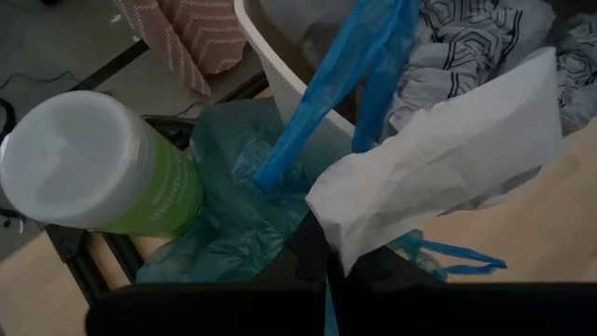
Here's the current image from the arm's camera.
Let me know whether the spot at [215, 222] is farther from the camera than 0.78 m.
(A) Yes
(B) No

B

Camera distance of the white wrapper @ [438, 162]?
(A) 0.04 m
(B) 0.02 m
(C) 0.08 m

C

Is the spot at [262, 48] more distant from the camera than 0.3 m?
(A) No
(B) Yes

A

Which one is more distant from the lens: the spot at [239, 254] or the spot at [139, 90]?
(A) the spot at [239, 254]
(B) the spot at [139, 90]

B

How far is it from the spot at [134, 157] over to the white wrapper @ [438, 162]?
(A) 0.10 m
(B) 0.22 m
(C) 0.46 m

B

Need the closer of the spot at [94, 33] and the spot at [386, 176] to the camera.
(A) the spot at [94, 33]
(B) the spot at [386, 176]

B

